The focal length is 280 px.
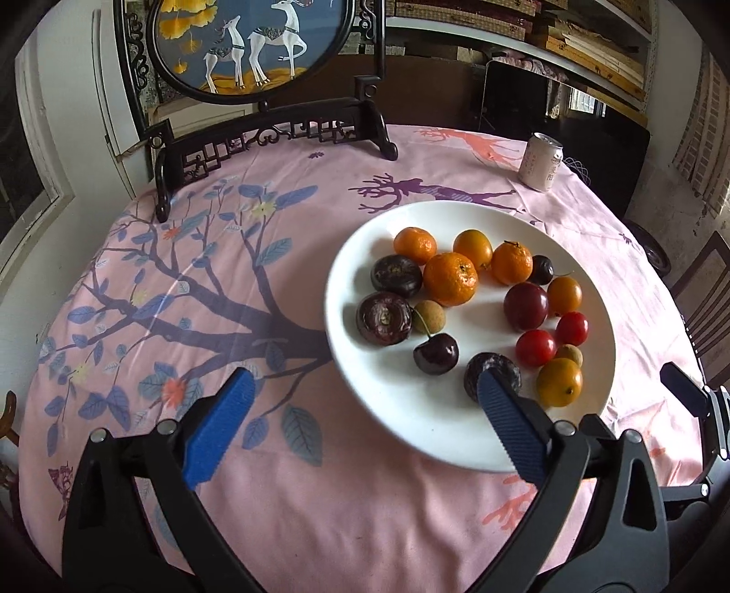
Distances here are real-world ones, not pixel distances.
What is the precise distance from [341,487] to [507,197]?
1.297ft

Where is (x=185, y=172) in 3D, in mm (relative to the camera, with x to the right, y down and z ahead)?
(-294, -191, 360)

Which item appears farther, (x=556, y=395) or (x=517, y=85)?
(x=517, y=85)

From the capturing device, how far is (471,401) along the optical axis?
173 millimetres

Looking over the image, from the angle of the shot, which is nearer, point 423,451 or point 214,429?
point 214,429

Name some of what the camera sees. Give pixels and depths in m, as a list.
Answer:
- dark red stemmed cherry [436,355]: 0.174 m

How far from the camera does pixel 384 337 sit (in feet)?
0.62

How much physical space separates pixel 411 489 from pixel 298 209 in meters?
0.30

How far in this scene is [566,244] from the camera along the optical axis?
0.949ft

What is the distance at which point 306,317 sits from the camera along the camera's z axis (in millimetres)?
221

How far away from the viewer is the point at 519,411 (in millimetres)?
77

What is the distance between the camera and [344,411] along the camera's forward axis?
0.578 ft

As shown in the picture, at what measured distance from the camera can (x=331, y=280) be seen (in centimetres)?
20.3

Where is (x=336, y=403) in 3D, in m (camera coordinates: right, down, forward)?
(-0.020, 0.078, 0.180)

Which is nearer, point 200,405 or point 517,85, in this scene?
point 200,405

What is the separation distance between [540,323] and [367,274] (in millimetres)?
150

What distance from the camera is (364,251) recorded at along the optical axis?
0.781ft

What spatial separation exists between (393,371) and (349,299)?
0.06 meters
